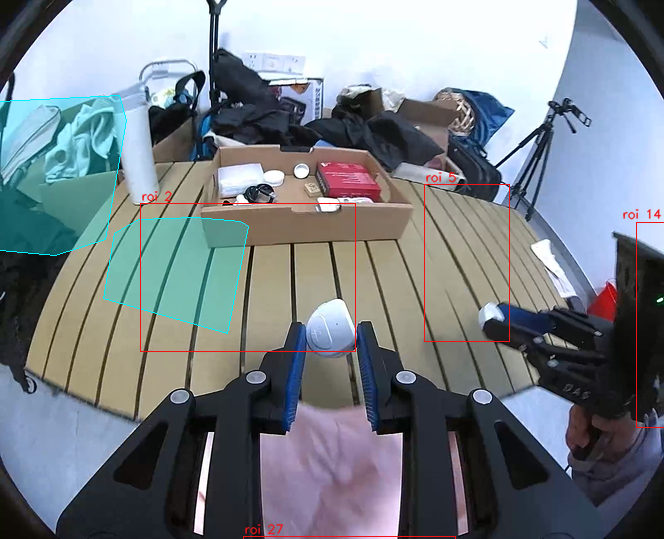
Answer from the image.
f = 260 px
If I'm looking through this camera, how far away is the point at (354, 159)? 0.510 m
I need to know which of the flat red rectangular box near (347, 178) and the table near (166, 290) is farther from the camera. the flat red rectangular box
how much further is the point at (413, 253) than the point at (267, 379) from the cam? 0.343 m
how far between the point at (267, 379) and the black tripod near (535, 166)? 1.473 m
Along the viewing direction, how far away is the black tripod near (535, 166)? 0.924 m
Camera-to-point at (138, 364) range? 0.208 m
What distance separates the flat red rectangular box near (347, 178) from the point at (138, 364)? 0.445 m
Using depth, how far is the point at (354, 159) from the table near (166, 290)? 0.432 m
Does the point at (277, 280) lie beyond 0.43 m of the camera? no
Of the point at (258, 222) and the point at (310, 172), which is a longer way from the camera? the point at (310, 172)
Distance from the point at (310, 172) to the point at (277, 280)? 0.280 m
